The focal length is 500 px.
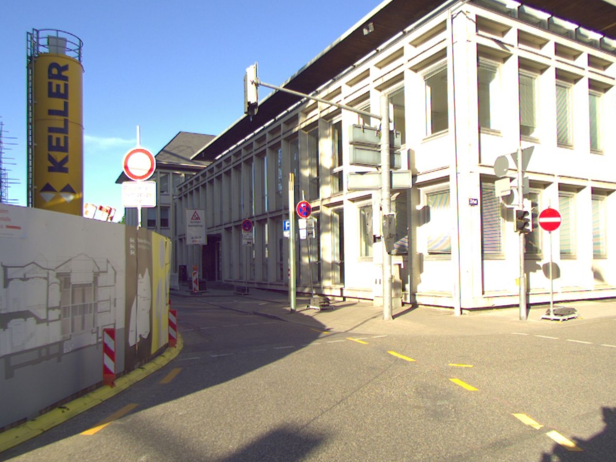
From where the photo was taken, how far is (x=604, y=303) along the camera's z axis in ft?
53.6

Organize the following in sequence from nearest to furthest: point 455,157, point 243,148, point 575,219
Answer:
point 455,157
point 575,219
point 243,148

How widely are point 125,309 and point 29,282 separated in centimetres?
206

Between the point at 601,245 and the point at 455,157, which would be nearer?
the point at 455,157

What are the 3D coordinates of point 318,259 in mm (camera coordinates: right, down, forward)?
(456, 1259, 22574)

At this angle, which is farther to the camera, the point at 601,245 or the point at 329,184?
the point at 329,184

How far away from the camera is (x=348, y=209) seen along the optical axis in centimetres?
1998

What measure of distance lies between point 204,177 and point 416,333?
29.4 metres

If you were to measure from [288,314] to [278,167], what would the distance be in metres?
13.0

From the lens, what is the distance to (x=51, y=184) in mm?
22453

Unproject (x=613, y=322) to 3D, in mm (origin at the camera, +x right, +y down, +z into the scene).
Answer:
(7227, 2095, 12311)

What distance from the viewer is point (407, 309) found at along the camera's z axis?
15.4 meters

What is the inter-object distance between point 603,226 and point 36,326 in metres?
19.5

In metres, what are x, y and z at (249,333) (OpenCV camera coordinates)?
(-1.34, 2.24, 11.12)

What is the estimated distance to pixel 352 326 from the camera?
41.7 ft

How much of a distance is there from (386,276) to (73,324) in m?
9.59

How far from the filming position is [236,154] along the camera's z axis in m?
32.4

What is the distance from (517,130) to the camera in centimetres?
1833

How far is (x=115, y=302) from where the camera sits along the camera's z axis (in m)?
6.30

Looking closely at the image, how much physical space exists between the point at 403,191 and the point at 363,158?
4.11 metres

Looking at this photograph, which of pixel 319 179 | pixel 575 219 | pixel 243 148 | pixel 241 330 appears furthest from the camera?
pixel 243 148

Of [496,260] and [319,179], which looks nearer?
[496,260]

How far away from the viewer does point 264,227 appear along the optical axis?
2859 centimetres
